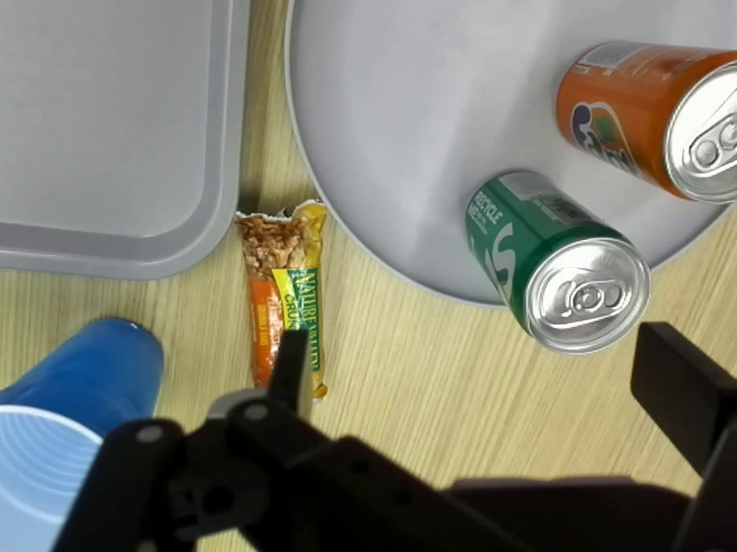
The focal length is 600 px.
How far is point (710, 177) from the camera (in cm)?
23.1
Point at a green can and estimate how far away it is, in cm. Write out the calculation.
Location: (551, 255)
Edges: (513, 314), (588, 213)
Size in the image = sqrt((588 - 513)^2 + (314 - 213)^2) = 126 px
Physical size ≈ 5.4 cm
Depth = focal length * physical size / size in the image = 600 * 5.4 / 126 = 25.7 cm
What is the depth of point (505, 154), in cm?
32.8
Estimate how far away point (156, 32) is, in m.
0.292
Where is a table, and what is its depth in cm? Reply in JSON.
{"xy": [405, 386], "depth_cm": 38.8}
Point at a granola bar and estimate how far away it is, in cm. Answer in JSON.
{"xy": [283, 281], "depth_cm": 32.2}
